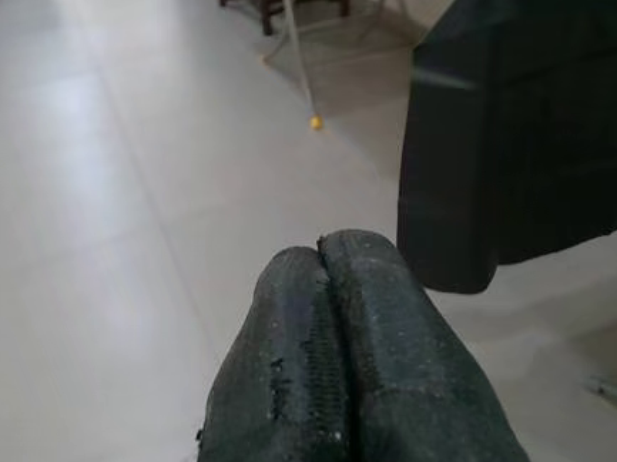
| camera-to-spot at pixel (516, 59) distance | 602 mm |
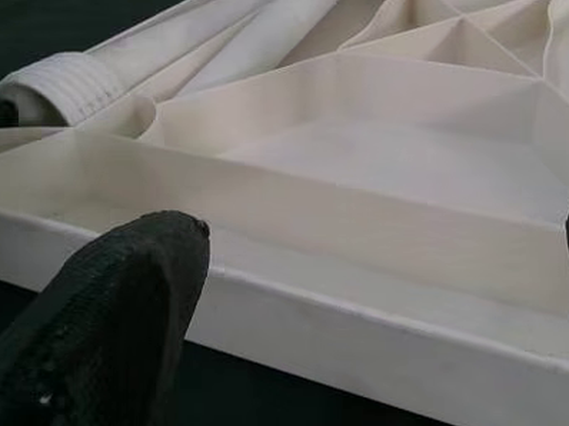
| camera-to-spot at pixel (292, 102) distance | 281 mm |
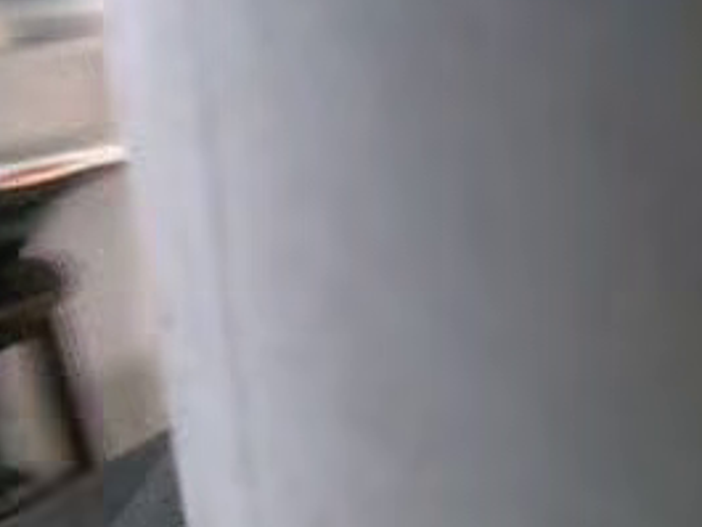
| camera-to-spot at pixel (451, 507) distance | 57 mm |
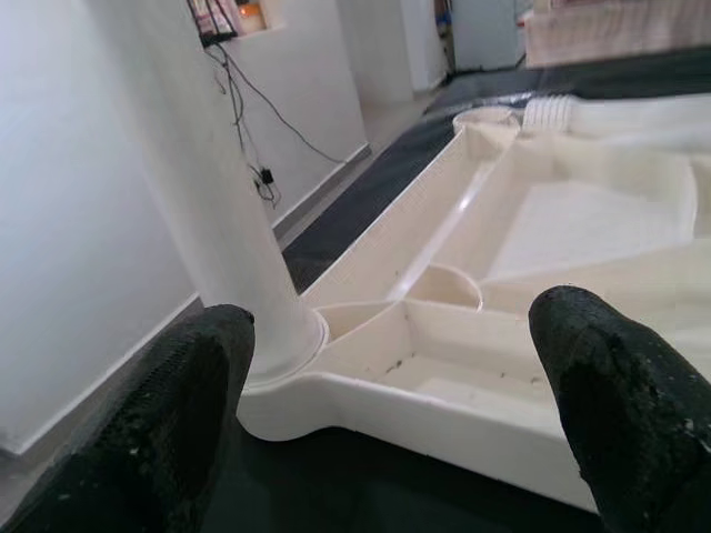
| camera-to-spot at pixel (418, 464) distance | 188 mm |
